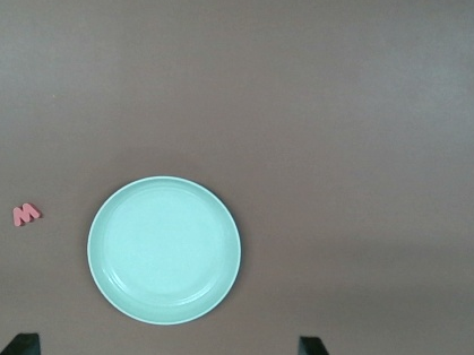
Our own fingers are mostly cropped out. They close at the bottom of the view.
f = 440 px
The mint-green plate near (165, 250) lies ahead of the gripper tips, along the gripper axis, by 0.416 m.
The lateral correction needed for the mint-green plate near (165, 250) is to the left.
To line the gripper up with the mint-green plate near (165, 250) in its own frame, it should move 0.033 m left and 0.073 m down.
